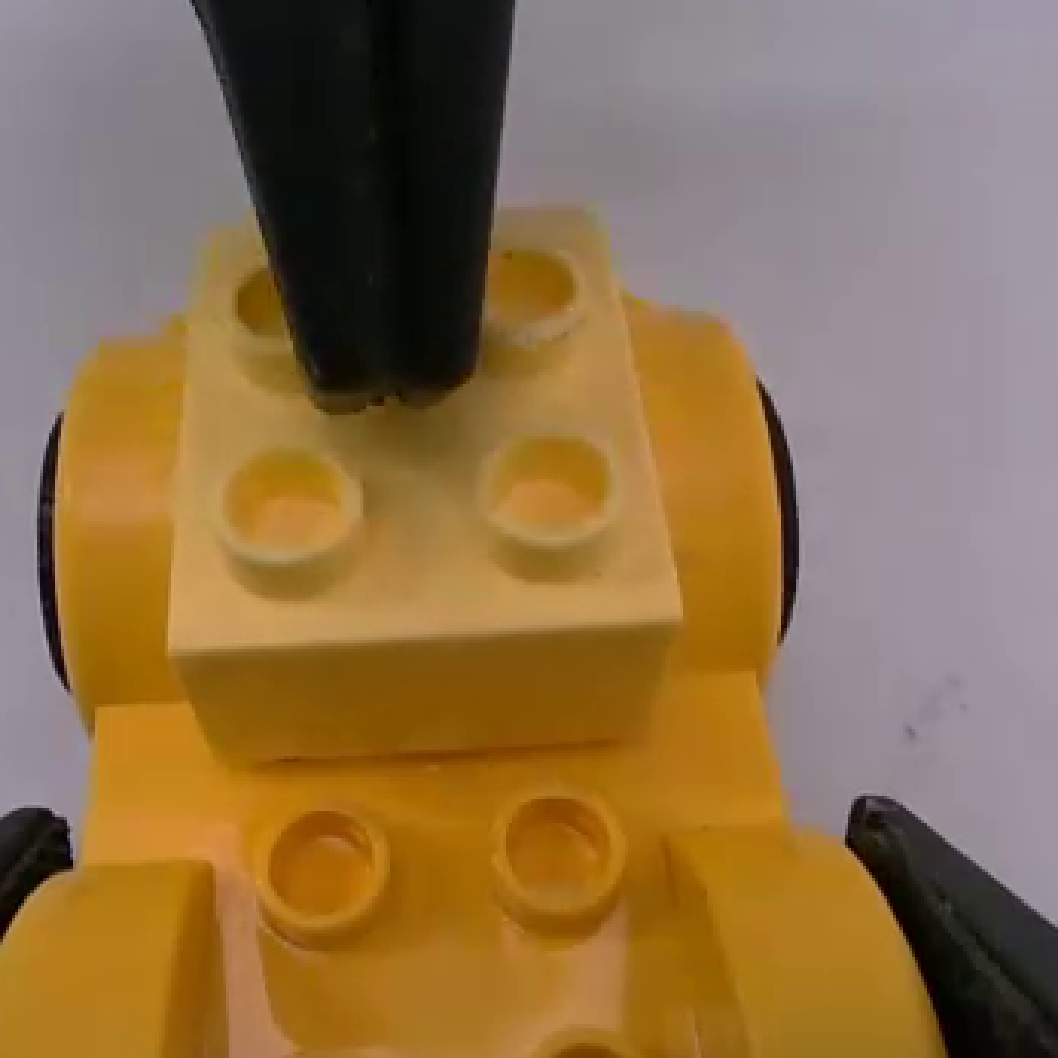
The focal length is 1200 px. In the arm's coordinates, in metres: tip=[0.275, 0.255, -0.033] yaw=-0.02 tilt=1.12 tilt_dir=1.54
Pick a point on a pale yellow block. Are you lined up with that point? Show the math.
Pale yellow block: pixel (425, 571)
Where the gripper would land if lowered vertically: (451, 873)
Error right in the picture ~ -0.002 m
Error up in the picture ~ 0.007 m
Picture right, in the arm's axes = (cos(yaw), sin(yaw)) = (cos(-0.02), sin(-0.02)) = (1.000, -0.020)
Picture up, in the arm's axes = (-sin(yaw), cos(yaw)) = (0.020, 1.000)
Move = error right * picture right + error up * picture up = -0.002 * (1.000, -0.020) + 0.007 * (0.020, 1.000) = (-0.002, 0.007) m
New position = tip + move = (0.275, 0.255) + (-0.002, 0.007) = (0.273, 0.262) m
Distance to move = sqrt((-0.002)**2 + 0.007**2) = 0.007 m
Lined up (within 0.02 m)? 0.007 < 0.02, so yes
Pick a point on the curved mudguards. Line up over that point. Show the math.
Curved mudguards: pixel (89, 1032)
Where the gripper would land if lowered vertically: (451, 873)
Error right in the picture ~ -0.021 m
Error up in the picture ~ -0.017 m
Picture right, in the arm's axes = (cos(yaw), sin(yaw)) = (cos(-0.02), sin(-0.02)) = (1.000, -0.020)
Picture up, in the arm's axes = (-sin(yaw), cos(yaw)) = (0.020, 1.000)
Move = error right * picture right + error up * picture up = -0.021 * (1.000, -0.020) + (-0.017) * (0.020, 1.000) = (-0.021, -0.017) m
New position = tip + move = (0.275, 0.255) + (-0.021, -0.017) = (0.254, 0.238) m
Distance to move = sqrt((-0.021)**2 + (-0.017)**2) = 0.027 m
Already lined up (within 0.02 m)? 0.027 >= 0.02, so no
